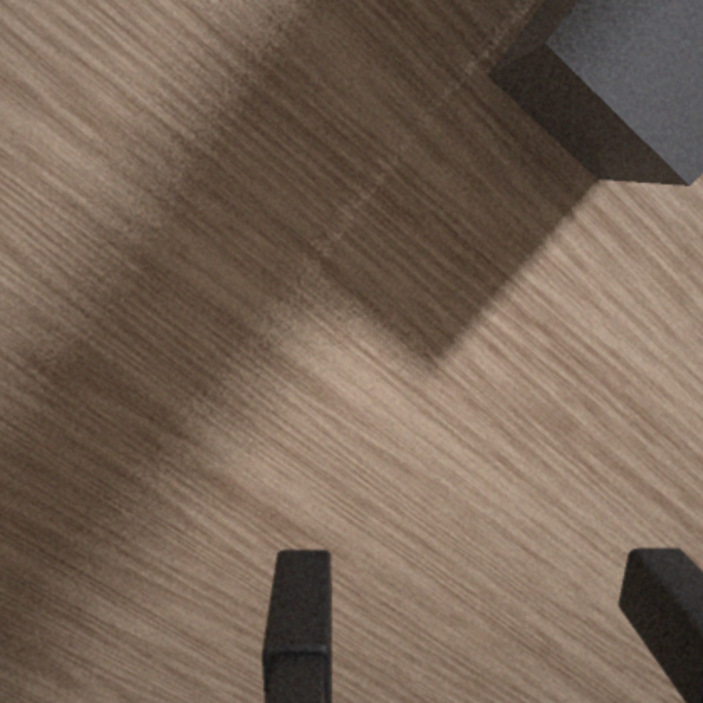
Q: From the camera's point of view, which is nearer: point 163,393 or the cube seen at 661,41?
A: The cube seen at 661,41
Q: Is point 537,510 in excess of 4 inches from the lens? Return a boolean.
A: True
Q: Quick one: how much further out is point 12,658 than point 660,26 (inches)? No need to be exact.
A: 6 inches
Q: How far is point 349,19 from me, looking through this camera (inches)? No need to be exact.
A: 8 inches
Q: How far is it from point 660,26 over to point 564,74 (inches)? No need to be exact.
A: 1 inch
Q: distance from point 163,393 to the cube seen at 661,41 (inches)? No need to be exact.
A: 8 inches
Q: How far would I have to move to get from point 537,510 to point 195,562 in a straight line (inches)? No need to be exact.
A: 7 inches
